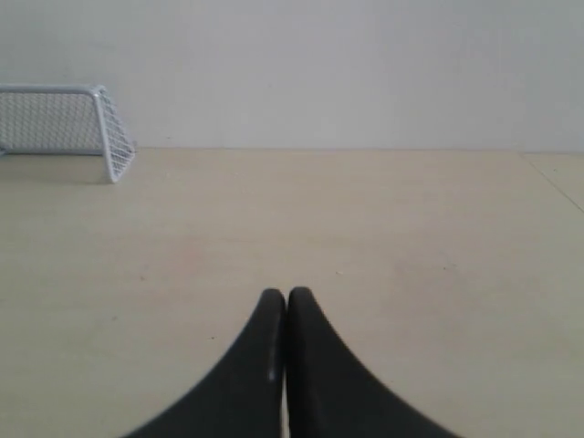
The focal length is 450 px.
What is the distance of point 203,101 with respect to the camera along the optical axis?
0.654 metres

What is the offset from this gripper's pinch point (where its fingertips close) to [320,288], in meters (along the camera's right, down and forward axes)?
(0.028, 0.051, 0.299)

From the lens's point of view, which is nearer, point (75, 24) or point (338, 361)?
point (338, 361)

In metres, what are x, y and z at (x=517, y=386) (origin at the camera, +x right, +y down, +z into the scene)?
(0.165, 0.135, 0.330)

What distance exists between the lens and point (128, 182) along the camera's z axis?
23.52 inches

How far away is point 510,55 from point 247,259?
0.452 metres

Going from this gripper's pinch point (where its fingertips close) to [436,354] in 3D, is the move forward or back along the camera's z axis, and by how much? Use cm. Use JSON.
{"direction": "forward", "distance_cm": 23.5}

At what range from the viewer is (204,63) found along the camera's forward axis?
624 millimetres

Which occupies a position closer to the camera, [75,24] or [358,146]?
[75,24]

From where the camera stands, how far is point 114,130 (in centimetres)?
59.2

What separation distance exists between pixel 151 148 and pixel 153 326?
38.2cm

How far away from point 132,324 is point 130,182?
26.3cm

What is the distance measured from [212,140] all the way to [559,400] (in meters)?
0.535

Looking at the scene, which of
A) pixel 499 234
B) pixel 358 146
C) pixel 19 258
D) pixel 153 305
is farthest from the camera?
pixel 358 146

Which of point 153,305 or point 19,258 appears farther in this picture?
point 19,258

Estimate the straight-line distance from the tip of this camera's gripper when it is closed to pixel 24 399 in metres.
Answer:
0.290

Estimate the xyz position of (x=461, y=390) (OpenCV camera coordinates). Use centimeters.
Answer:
(12.3, 13.7, 32.7)

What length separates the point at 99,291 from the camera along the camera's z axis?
0.412 m

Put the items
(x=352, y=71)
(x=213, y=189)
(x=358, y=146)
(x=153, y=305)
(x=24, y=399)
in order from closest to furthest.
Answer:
(x=24, y=399), (x=153, y=305), (x=213, y=189), (x=352, y=71), (x=358, y=146)

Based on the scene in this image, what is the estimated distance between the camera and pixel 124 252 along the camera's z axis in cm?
46.5

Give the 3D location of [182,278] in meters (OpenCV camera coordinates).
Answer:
(-0.103, 0.075, 0.429)

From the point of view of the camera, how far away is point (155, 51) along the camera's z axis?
2.021 ft

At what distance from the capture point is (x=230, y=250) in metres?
0.469

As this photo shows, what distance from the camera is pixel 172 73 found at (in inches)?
24.87

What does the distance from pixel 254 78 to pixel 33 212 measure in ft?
1.073

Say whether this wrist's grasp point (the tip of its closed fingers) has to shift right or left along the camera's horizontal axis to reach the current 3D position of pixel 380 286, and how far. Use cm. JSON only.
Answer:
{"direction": "right", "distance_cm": 8.4}

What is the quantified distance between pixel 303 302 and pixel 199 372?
26.4 cm
